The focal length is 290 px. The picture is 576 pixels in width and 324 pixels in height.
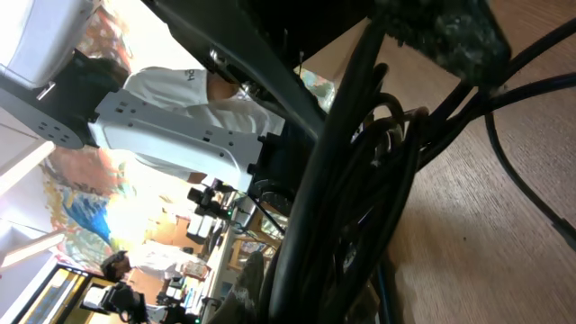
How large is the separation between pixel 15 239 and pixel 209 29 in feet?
14.684

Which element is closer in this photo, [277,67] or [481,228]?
[277,67]

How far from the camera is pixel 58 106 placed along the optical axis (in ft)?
1.055

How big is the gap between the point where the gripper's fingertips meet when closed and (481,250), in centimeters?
20.9

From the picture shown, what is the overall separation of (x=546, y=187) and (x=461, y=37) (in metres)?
0.198

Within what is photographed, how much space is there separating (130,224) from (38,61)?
3382 mm

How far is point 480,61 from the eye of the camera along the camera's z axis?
0.231 ft

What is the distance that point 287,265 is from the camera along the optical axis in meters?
0.073

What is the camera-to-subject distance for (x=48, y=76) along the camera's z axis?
29.1cm

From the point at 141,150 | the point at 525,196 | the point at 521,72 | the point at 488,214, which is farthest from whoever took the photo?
the point at 141,150

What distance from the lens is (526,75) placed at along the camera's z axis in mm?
252

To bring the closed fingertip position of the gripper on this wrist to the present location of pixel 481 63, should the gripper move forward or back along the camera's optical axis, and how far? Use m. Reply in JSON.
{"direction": "back", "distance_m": 0.024}

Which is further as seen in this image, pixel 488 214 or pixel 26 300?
pixel 26 300

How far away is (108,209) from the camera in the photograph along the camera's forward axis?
3.150 m

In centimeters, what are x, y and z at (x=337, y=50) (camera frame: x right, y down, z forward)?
(14.9, -31.3, 82.7)

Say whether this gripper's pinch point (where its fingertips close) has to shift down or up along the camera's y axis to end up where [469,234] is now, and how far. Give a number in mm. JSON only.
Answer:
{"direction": "down", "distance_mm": 27}

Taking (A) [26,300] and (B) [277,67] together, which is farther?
(A) [26,300]

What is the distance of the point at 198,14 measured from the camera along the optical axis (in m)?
0.087

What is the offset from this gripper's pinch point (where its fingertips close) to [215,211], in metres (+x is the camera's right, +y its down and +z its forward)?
(-0.396, 0.254, 1.564)

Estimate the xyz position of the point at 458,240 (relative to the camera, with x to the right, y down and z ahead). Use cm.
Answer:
(15.1, 6.9, 25.3)

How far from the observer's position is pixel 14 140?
2.461 metres

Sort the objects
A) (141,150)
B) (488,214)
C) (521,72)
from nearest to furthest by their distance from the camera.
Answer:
(488,214) < (521,72) < (141,150)

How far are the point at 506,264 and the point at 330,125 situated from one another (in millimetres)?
214

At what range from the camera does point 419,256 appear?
0.941ft

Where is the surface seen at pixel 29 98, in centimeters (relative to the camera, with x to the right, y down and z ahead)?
(-27.2, -6.6, 30.7)

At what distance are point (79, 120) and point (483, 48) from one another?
0.386 m

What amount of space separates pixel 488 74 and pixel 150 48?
2603 mm
